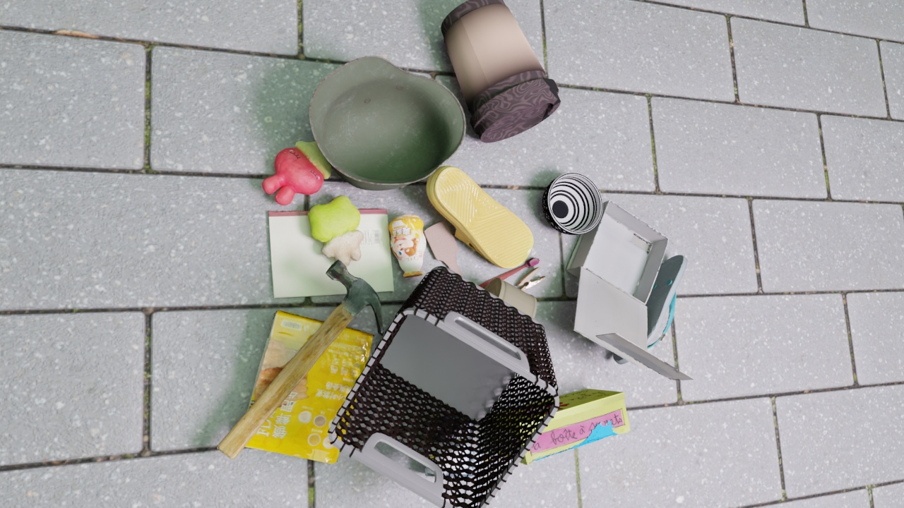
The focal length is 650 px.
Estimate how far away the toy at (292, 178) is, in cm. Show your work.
Opposite edges: (265, 192), (322, 156)
Physical span: about 11.6 cm
Span in the image = sqrt((322 - 265)^2 + (192 - 156)^2) = 67 px
Depth = focal length * physical span / span in the image = 650 * 11.6 / 67 = 112.5 cm
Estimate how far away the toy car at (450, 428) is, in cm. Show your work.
Opposite edges: (418, 427), (473, 426)
Physical span: about 9.8 cm
Span in the image = sqrt((473 - 418)^2 + (427 - 426)^2) = 55 px
Depth = focal length * physical span / span in the image = 650 * 9.8 / 55 = 115.8 cm
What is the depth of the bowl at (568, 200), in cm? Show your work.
Opposite edges: (572, 172), (572, 234)
Physical span: about 12.1 cm
Span in the image = 234 - 172 = 62 px
Depth = focal length * physical span / span in the image = 650 * 12.1 / 62 = 126.9 cm
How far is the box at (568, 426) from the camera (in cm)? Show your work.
Opposite edges: (522, 460), (629, 425)
Physical span: about 20.3 cm
Span in the image = sqrt((629 - 522)^2 + (460 - 425)^2) = 113 px
Depth = focal length * physical span / span in the image = 650 * 20.3 / 113 = 116.8 cm
